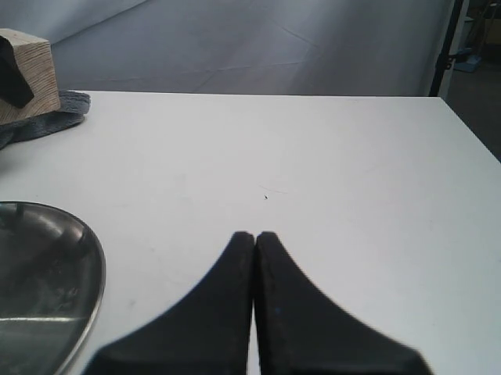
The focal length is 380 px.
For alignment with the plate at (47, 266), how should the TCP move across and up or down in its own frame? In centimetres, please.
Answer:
Left 17.0 cm, down 11.5 cm.
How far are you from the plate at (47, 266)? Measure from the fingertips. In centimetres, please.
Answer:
27.4 cm.
